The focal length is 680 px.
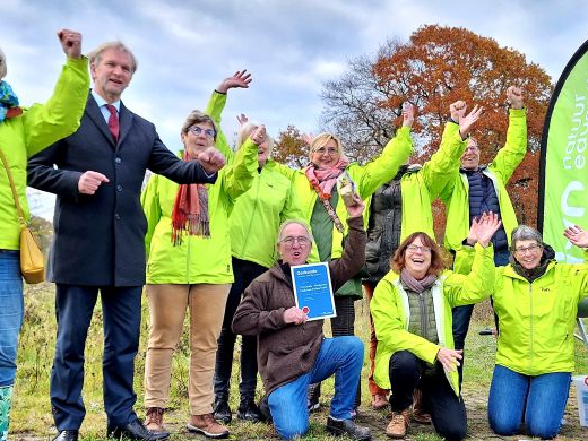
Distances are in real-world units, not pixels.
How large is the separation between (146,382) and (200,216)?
1.06m

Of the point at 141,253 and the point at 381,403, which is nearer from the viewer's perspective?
the point at 141,253

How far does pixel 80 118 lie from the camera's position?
351 cm

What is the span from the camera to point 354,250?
4.48 meters

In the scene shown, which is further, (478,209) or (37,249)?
(478,209)

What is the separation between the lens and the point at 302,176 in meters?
5.14

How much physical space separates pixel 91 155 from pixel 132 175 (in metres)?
0.24

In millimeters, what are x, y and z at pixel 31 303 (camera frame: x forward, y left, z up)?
(8929, 3311, -1050)

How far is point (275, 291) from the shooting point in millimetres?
4402

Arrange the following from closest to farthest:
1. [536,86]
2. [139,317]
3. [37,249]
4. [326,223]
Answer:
1. [37,249]
2. [139,317]
3. [326,223]
4. [536,86]

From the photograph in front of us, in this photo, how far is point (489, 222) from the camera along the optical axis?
443cm

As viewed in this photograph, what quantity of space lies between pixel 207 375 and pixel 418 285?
4.87ft

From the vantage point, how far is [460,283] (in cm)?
457

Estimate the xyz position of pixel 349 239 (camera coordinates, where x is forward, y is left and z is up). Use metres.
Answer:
(4.45, -0.37, -0.12)

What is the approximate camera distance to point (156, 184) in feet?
14.3

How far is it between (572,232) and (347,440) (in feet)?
6.41

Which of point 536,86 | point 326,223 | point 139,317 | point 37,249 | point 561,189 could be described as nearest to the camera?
point 37,249

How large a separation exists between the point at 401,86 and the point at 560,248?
1967cm

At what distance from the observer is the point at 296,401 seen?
428cm

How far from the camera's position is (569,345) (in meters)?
4.53

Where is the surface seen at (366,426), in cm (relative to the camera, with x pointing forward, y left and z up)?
(467, -50, -141)

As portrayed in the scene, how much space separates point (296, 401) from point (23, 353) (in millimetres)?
3895

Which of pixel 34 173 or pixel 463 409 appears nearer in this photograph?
pixel 34 173
